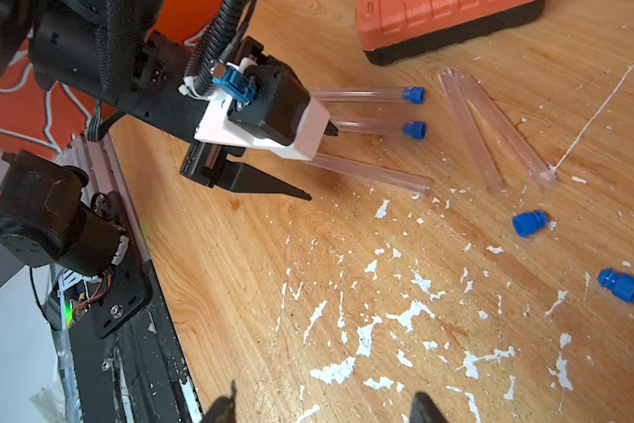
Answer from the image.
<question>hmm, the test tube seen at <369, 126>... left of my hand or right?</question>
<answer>From what I can see, right.</answer>
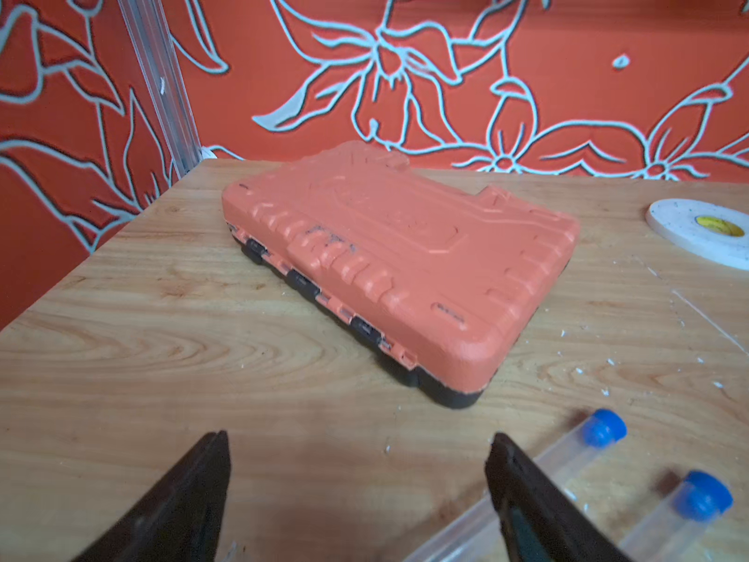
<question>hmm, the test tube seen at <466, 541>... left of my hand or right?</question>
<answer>From what I can see, right.</answer>
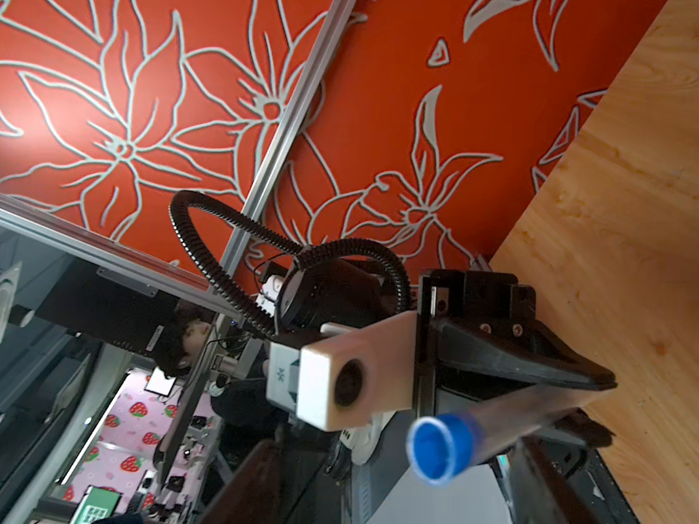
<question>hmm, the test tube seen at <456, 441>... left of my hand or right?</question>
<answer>From what I can see, right.</answer>
